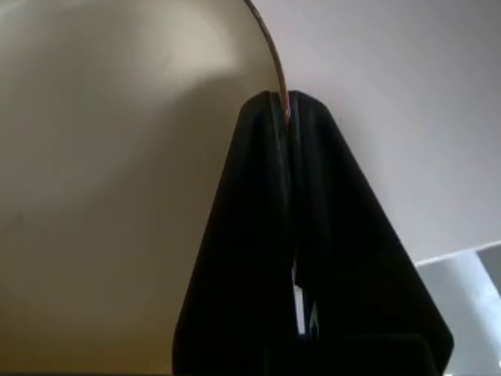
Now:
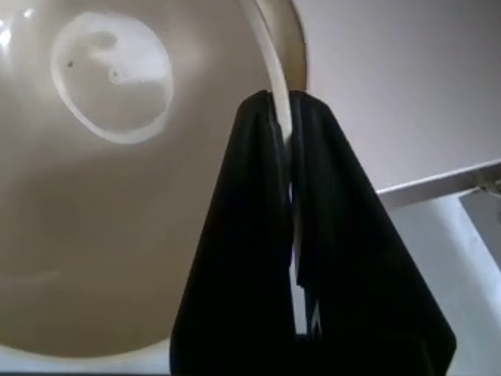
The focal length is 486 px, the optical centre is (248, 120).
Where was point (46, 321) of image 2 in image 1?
out of view
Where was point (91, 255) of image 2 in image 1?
out of view
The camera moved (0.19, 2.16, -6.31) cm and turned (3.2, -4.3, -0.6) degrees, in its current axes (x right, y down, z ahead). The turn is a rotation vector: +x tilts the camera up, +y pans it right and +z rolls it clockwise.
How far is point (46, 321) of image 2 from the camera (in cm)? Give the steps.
Match in image 1: out of view, so can't triangulate
Depth ≈ 16.5 cm
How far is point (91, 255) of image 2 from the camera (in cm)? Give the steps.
Match in image 1: out of view, so can't triangulate
Depth ≈ 18.2 cm
